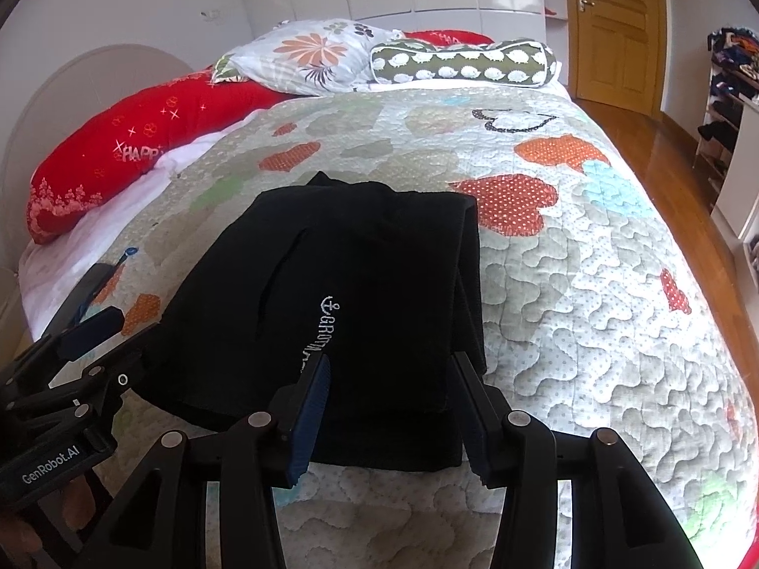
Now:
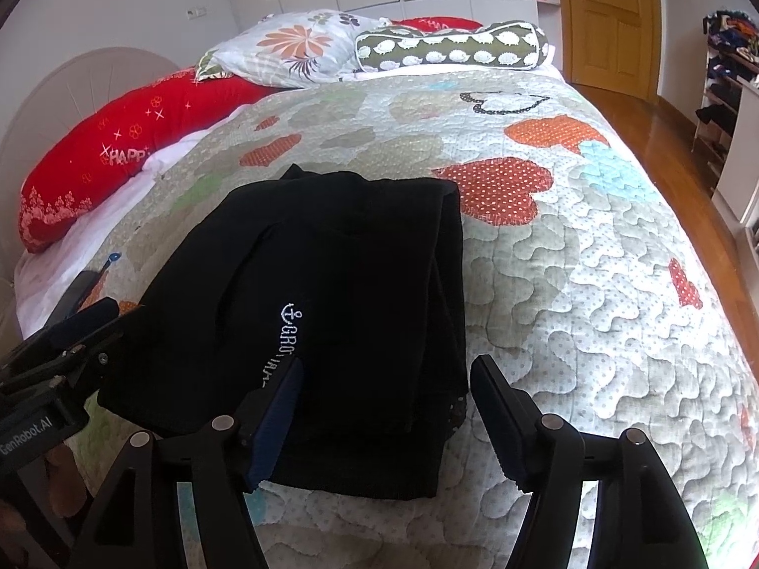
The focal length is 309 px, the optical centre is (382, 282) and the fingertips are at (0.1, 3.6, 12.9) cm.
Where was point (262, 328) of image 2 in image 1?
[305, 319]
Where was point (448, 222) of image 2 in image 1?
[468, 233]
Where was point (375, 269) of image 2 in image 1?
[408, 270]
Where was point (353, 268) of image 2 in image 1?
[389, 268]
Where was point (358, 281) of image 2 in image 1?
[394, 279]
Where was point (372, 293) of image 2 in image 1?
[406, 290]
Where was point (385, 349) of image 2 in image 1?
[420, 336]
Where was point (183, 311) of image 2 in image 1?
[224, 302]
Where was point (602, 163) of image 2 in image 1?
[603, 181]
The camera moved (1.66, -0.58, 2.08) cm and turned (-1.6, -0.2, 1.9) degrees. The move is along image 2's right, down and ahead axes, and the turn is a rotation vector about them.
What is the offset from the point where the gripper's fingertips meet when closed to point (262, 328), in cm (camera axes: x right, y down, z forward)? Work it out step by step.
Same point in image 1: (305, 319)
Lens distortion: too large to triangulate
Depth by eye ≈ 13.4 cm
Right of the camera ≈ -5.5 cm
Down from the camera ≈ 2.1 cm
From the fingertips = (right, down, depth) − fingertips = (-5.5, 2.1, 13.4) − (0.1, 3.6, 12.9) = (-5.6, -1.5, 0.5) cm
Is that point where the fingertips would close? no
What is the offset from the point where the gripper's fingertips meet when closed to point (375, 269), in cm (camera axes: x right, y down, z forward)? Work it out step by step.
Same point in image 1: (408, 270)
Lens distortion: small
Without the rotation = (408, 270) rotated by (1.6, 0.2, -1.9) degrees = (409, 260)
Shift in x = 409 − 375 = 34 px
Pixels from centre = 409 − 382 = 27 px
Depth = (focal length × move right − pixels from centre × move ahead) ÷ shift = (309 × 1.66 − 27 × 2.08) ÷ 34 = (512.94 − 56.16) ÷ 34 = 456.78 ÷ 34 = 13.4 cm
Right of the camera = (x − centre x) × depth ÷ focal length = (375 − 382) × 13.4 ÷ 309 = -0.3 cm
Down from the camera = (y − centre y) × depth ÷ focal length = (269 − 282) × 13.4 ÷ 309 = -0.6 cm
From the fingertips = (right, down, depth) − fingertips = (-0.3, -0.6, 13.4) − (0.1, 3.6, 12.9) = (-0.4, -4.2, 0.5) cm
Is that point where the fingertips would close? no
